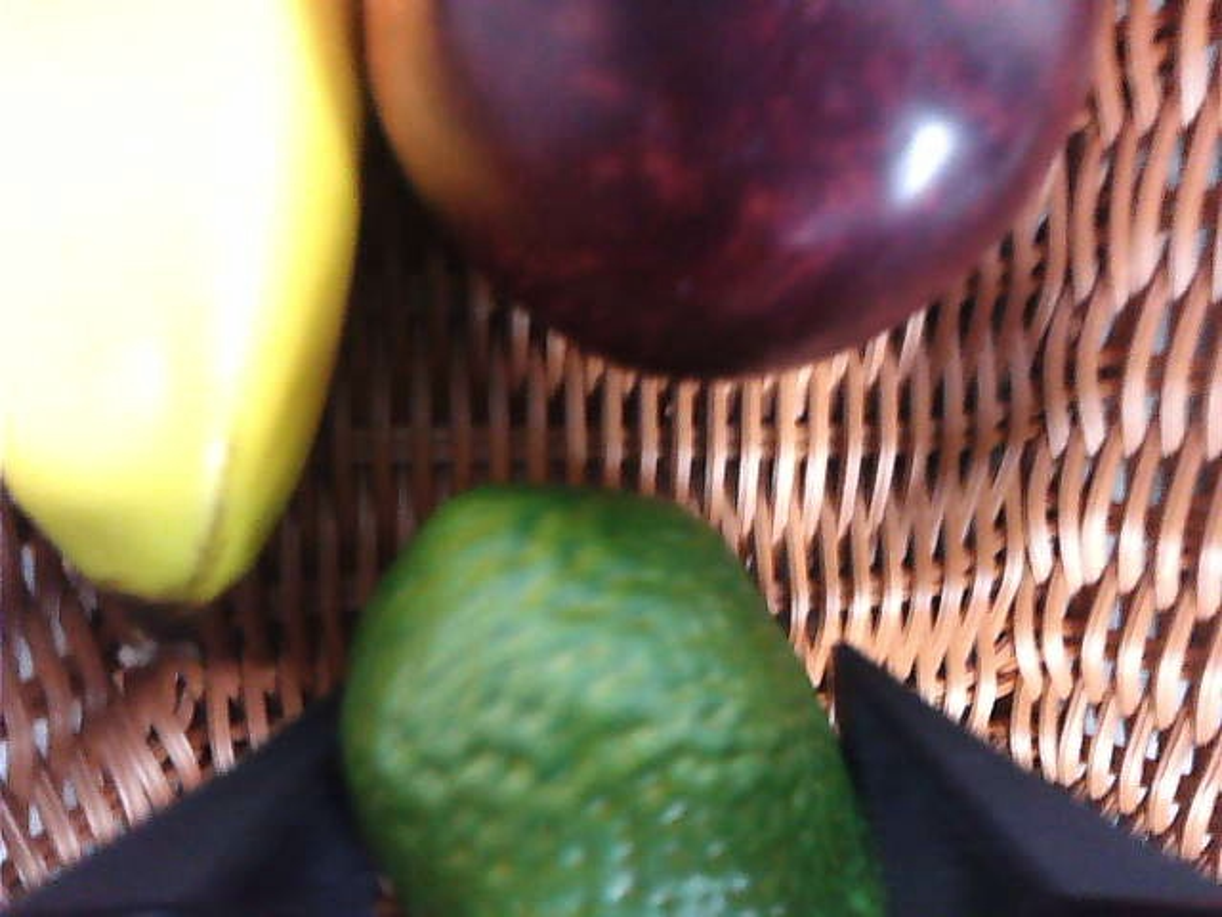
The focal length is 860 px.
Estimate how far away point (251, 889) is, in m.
0.079
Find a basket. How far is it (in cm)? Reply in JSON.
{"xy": [955, 497], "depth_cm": 14.2}
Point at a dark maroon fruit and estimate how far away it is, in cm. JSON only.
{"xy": [726, 172], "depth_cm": 7.3}
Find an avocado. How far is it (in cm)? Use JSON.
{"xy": [594, 726], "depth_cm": 7.8}
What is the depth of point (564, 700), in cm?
7.9
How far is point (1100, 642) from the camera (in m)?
0.140
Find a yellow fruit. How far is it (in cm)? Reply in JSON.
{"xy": [155, 287], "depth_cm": 8.3}
